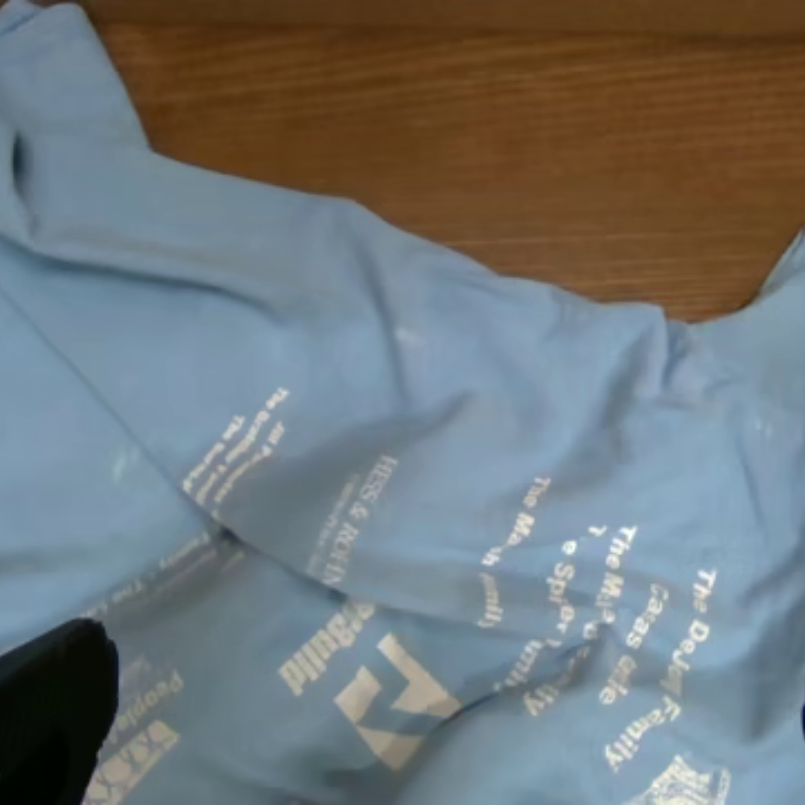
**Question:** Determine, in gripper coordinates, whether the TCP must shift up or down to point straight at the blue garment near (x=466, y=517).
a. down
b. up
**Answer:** a. down

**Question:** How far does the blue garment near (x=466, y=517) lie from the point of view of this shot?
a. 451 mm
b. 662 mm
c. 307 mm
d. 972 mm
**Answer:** c. 307 mm

